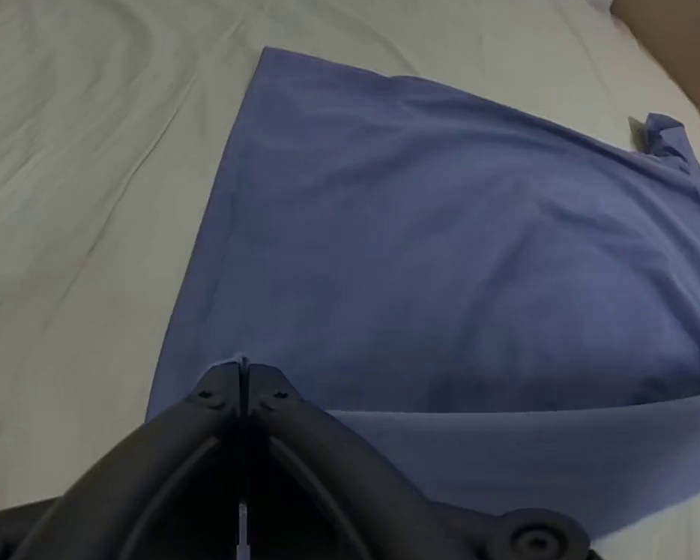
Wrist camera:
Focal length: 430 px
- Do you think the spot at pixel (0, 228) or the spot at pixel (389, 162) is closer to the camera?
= spot at pixel (0, 228)
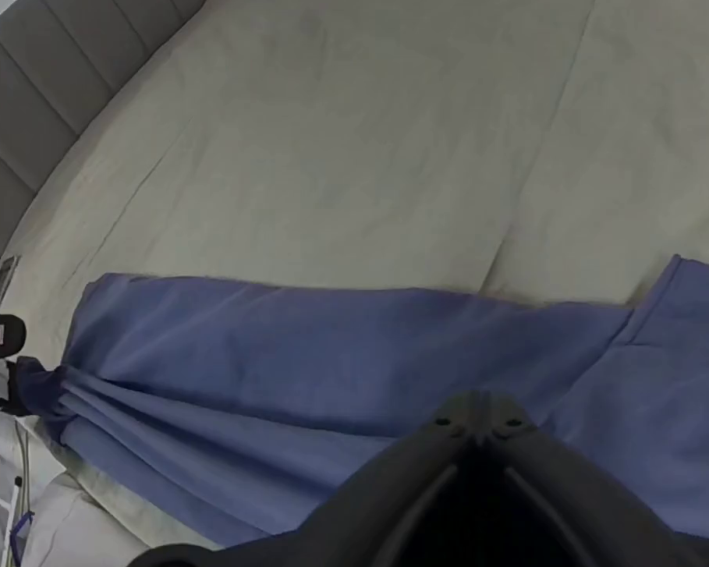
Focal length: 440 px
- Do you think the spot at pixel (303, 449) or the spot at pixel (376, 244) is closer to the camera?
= spot at pixel (303, 449)
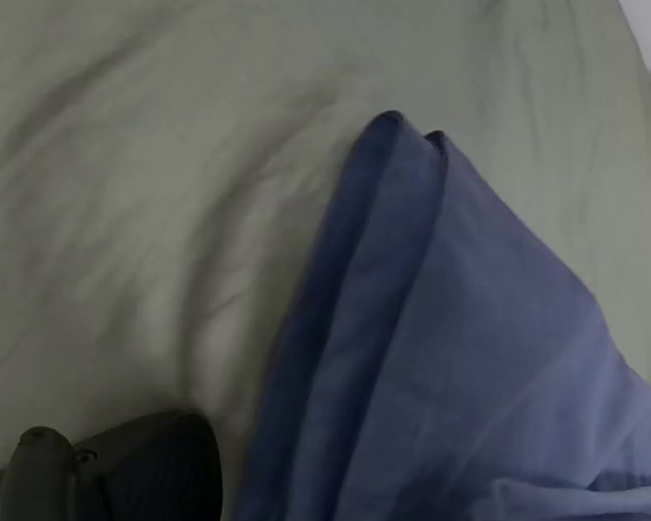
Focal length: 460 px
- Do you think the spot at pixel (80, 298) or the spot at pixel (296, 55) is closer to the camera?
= spot at pixel (80, 298)
